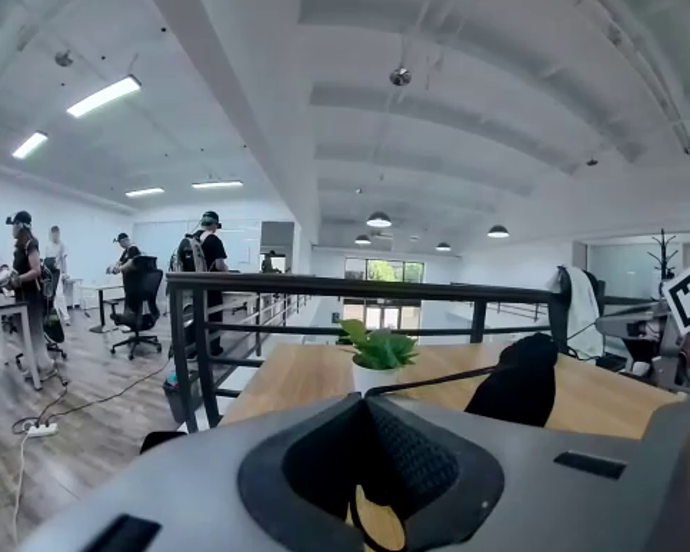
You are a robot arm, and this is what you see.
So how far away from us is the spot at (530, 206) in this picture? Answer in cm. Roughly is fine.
450 cm

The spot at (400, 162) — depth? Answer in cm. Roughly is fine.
427 cm

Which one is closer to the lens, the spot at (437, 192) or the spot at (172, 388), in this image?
The spot at (172, 388)

